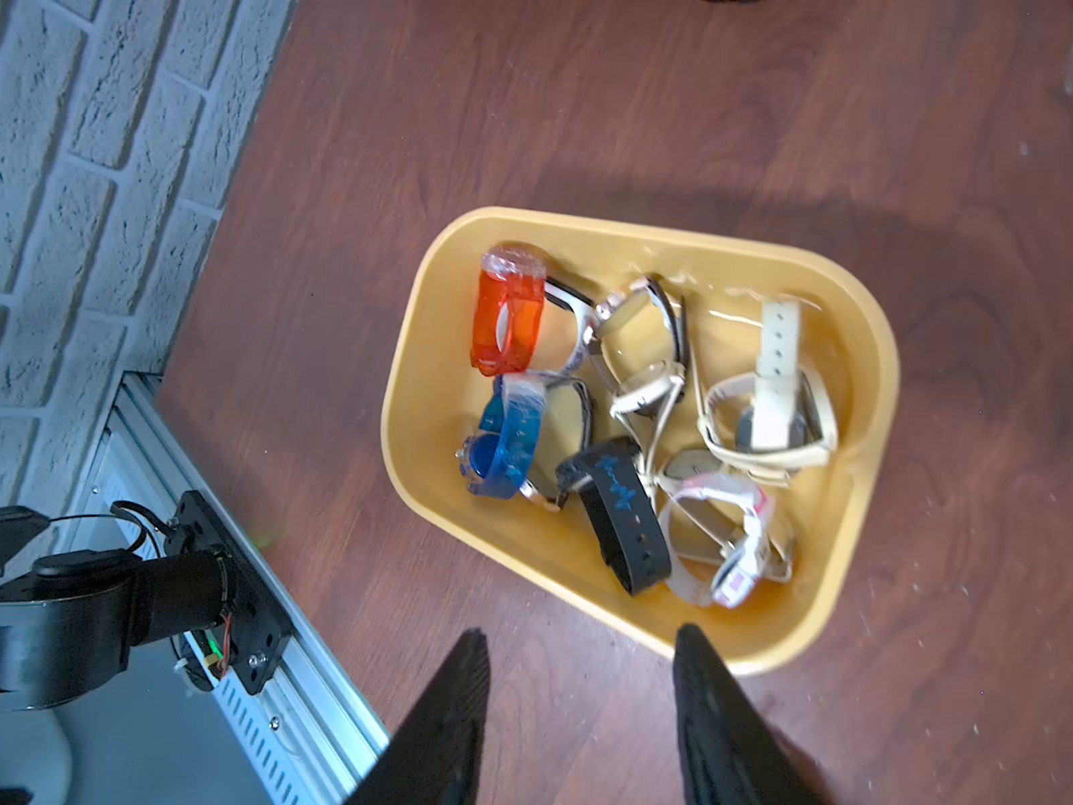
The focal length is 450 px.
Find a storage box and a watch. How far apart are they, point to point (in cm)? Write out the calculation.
Storage box: pixel (721, 273), depth ~ 21.3 cm
Watch: pixel (600, 475), depth ~ 20.9 cm
Difference across the image ~ 10.5 cm
Depth difference = 21.3 - 20.9 = 0.4 cm
Distance = sqrt(difference across the image**2 + depth difference**2) = sqrt(10.5**2 + 0.4**2) = 10.5 cm
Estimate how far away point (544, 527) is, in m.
0.258
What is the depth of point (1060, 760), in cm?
18.3
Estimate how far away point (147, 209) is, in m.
0.489
